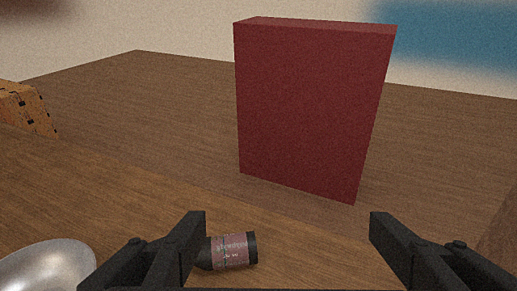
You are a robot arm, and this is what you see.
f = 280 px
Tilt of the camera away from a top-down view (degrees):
58°
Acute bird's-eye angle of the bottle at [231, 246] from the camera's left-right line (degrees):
9°
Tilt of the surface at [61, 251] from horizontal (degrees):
63°
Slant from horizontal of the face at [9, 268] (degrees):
67°
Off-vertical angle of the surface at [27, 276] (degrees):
46°
